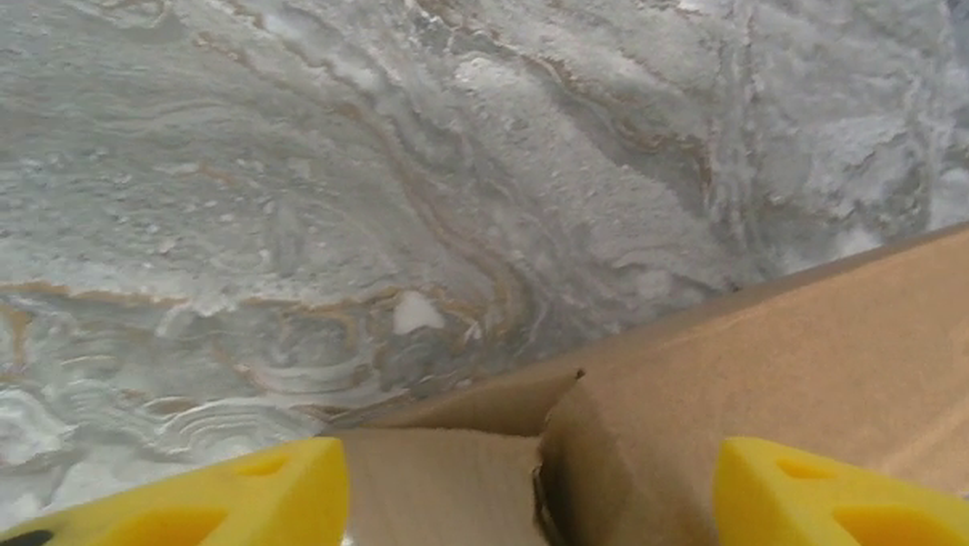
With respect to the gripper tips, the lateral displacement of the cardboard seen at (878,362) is 8 cm right.
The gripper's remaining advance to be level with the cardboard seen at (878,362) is 5 cm.
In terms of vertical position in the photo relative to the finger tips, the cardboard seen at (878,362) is further up.
